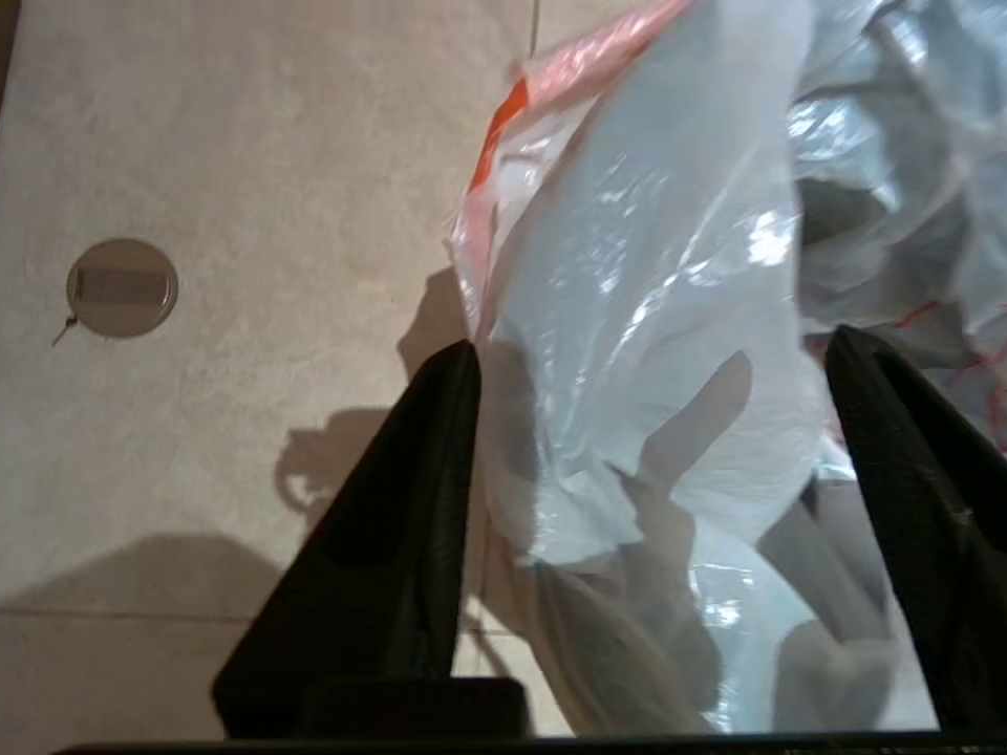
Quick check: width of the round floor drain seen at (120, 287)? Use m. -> I'd put it at 0.060 meters.
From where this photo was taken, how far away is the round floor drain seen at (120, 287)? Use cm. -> 39.7 centimeters or so.
